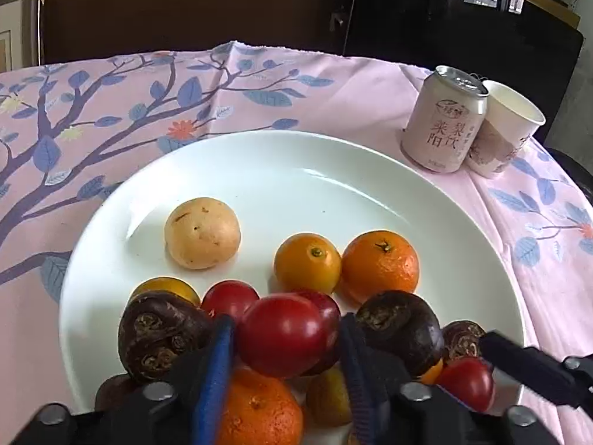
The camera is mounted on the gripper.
Should a centred tool travel away from or towards the right side of the frame to grab the round white plate near (x=436, y=213)?
Answer:
towards
Measuring x from the photo's centre, increasing to the left, is the round white plate near (x=436, y=213)'s horizontal error negative or positive?
Answer:
negative
